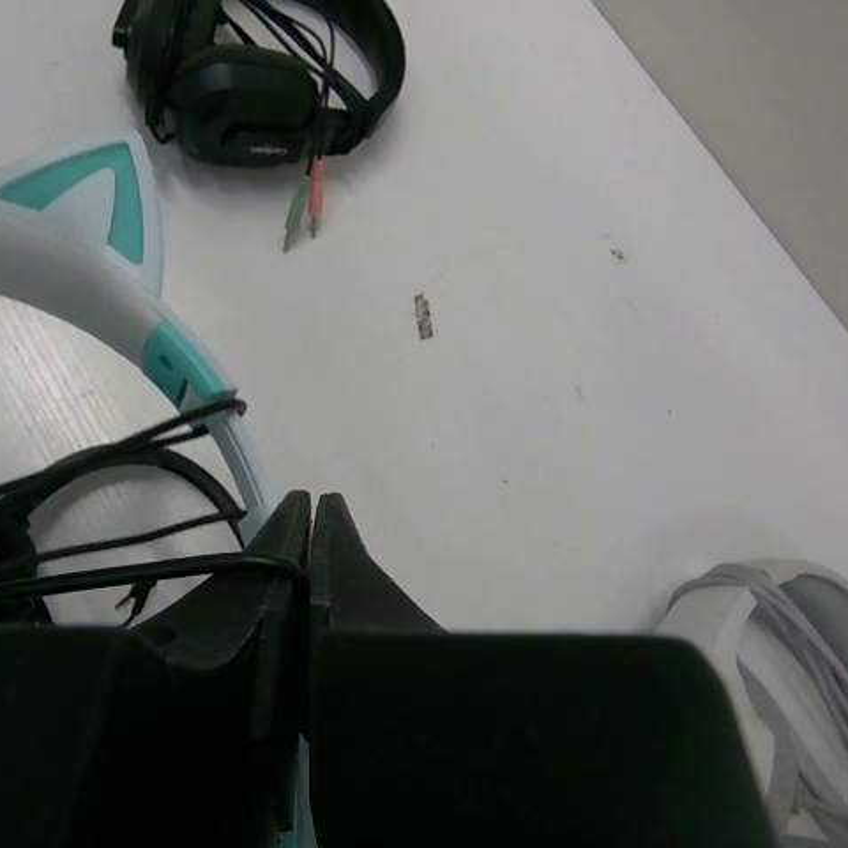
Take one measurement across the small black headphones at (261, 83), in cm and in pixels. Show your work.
True size: about 17.0 cm
Opposite edges: (129, 83), (401, 83)
Apparent size = 401 - 129 = 272 px
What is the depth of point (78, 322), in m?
0.169
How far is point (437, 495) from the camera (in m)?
0.406
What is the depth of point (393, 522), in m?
0.394
